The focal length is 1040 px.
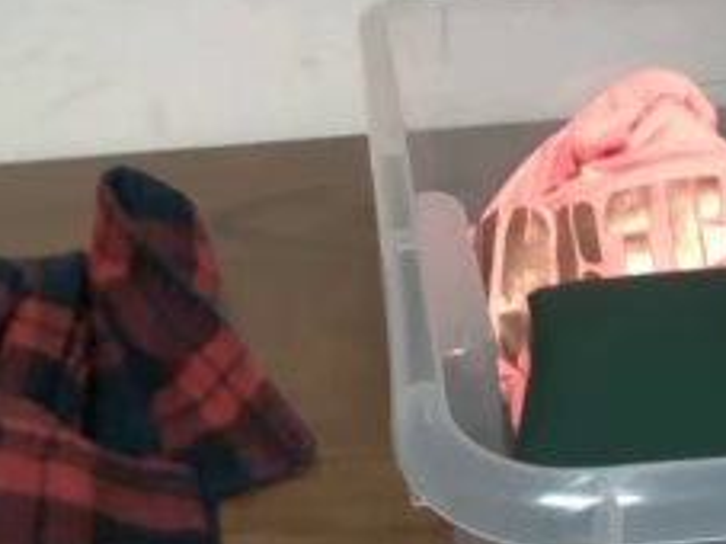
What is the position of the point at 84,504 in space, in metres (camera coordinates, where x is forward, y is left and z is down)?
(0.300, 0.080, 0.067)

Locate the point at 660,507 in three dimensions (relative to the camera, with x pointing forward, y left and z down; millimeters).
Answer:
(164, -48, 38)

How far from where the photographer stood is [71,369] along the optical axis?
0.357m

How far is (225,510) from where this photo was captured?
0.359 metres

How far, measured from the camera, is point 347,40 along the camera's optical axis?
0.607 meters

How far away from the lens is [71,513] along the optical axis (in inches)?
11.68

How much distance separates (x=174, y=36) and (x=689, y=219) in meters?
0.348

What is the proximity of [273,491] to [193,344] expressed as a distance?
62 millimetres

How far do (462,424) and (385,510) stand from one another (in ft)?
0.592

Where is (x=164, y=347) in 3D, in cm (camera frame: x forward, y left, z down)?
(38.5, 7.2, 2.8)

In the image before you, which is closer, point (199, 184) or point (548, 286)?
point (548, 286)

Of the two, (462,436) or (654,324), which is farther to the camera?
(654,324)

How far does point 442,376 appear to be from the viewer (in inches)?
7.34

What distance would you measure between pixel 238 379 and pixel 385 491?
67 mm

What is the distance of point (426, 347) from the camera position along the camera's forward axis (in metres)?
0.193

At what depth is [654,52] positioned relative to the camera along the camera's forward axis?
0.394 metres

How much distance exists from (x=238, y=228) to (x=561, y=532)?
388 mm

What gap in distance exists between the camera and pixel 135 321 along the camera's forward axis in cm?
38.9

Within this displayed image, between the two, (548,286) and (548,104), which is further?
(548,104)

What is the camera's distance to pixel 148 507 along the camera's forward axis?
1.030 ft

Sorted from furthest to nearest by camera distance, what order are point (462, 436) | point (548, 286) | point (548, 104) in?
point (548, 104)
point (548, 286)
point (462, 436)

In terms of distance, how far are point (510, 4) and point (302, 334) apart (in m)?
0.163

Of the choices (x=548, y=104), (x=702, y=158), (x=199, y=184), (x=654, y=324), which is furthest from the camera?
(x=199, y=184)
